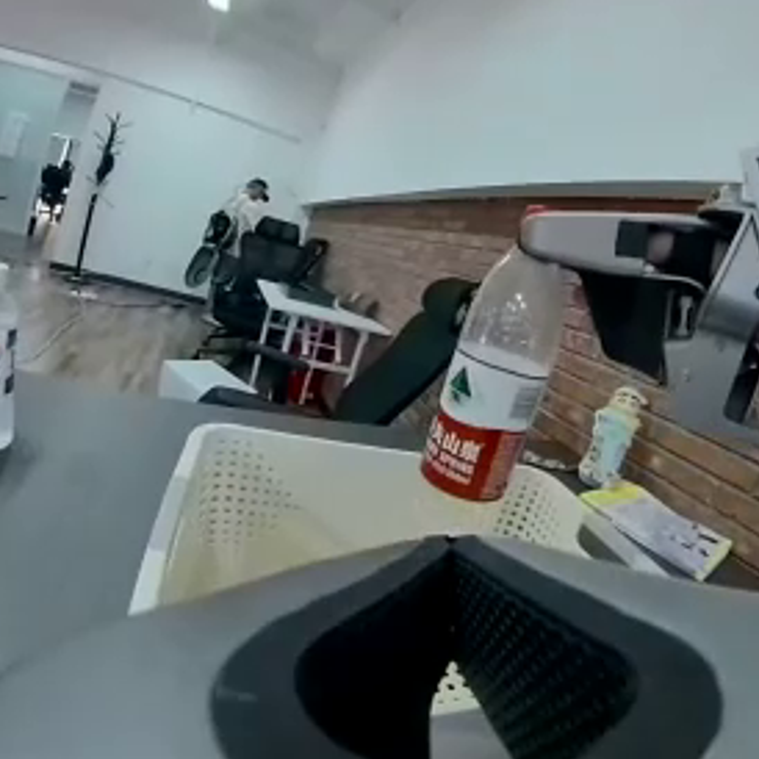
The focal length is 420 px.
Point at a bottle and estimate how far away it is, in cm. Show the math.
Location: (494, 369)
Edge pixels: (454, 361), (543, 391)
Apparent size = sqrt((543 - 454)**2 + (391 - 361)**2) = 94 px
Actual size ~ 5.8 cm
Depth = focal length * actual size / apparent size = 420 * 5.8 / 94 = 25.9 cm
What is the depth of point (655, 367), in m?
0.248
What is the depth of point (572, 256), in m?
0.218
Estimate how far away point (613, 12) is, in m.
1.024
